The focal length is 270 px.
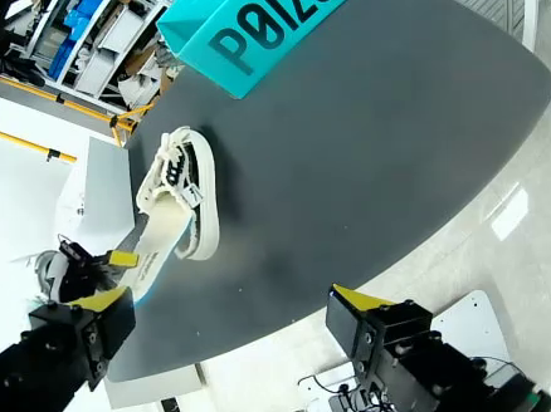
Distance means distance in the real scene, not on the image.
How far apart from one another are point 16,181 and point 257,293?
2.010 meters

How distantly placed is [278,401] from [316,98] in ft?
4.195

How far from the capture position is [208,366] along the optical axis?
1299mm

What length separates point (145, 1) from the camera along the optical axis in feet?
4.991

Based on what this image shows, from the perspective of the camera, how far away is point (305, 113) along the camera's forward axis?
14.86 inches

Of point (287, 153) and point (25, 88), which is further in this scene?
point (25, 88)

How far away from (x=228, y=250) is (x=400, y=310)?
349mm

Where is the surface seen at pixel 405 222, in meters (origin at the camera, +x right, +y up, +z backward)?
(0.148, -0.019, -0.272)

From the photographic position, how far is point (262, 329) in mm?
341

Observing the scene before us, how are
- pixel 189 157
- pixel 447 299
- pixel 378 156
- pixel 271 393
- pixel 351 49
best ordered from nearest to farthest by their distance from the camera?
1. pixel 378 156
2. pixel 351 49
3. pixel 189 157
4. pixel 447 299
5. pixel 271 393

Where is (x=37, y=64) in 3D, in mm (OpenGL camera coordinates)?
(-2284, 1427, -1517)

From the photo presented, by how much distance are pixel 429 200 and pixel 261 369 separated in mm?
1200

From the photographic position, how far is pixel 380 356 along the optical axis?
2.67 inches

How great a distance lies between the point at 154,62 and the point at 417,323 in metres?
2.526

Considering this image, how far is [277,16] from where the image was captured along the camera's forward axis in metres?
0.356

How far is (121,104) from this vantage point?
2253 millimetres

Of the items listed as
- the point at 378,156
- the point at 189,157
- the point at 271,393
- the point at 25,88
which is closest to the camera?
the point at 378,156

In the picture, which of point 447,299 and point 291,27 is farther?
point 447,299

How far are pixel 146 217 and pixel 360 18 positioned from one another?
61.1 cm

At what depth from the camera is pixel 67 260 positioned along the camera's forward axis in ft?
0.960

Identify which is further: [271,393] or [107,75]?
[107,75]

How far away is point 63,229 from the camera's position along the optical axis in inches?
27.77

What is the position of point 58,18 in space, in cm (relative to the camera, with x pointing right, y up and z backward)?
(-203.0, 188.6, -141.8)
